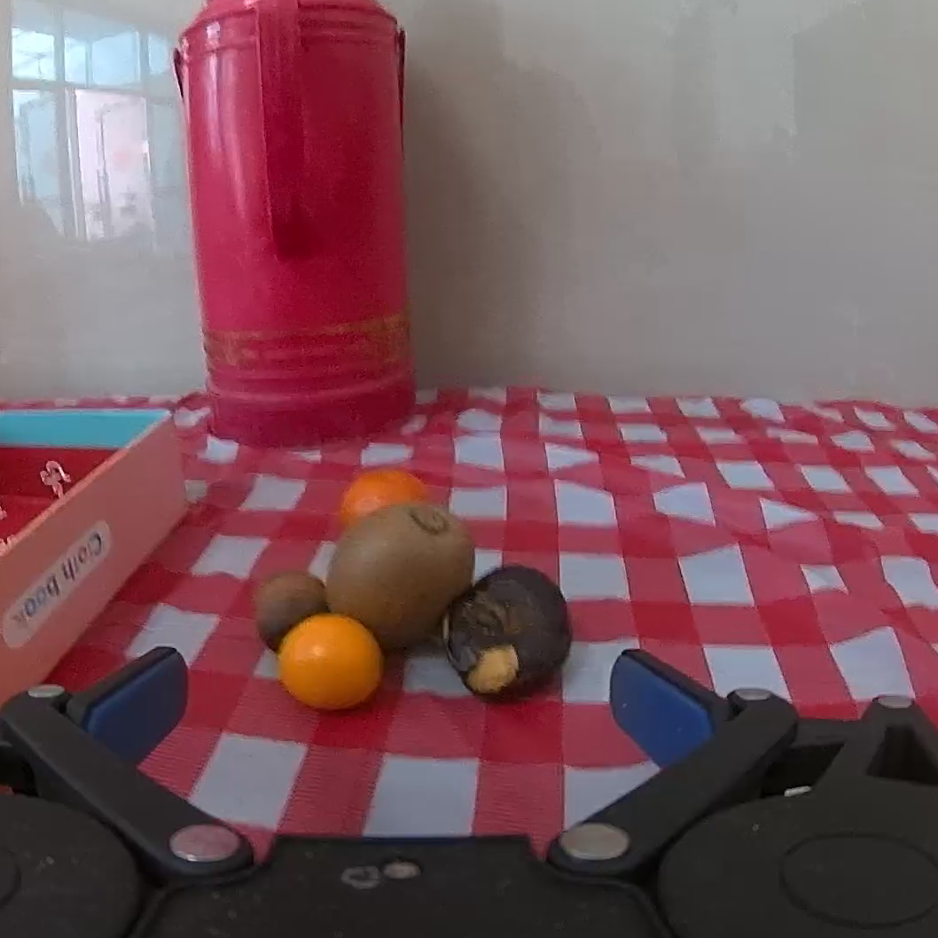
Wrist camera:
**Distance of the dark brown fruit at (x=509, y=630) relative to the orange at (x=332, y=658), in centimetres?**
5.8 cm.

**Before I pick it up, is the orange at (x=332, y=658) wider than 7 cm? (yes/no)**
No.

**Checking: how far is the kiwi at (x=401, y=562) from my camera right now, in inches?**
8.3 in.

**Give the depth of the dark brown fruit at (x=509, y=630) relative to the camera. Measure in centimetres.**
20.9 cm.

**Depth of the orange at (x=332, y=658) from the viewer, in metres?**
0.197 m.

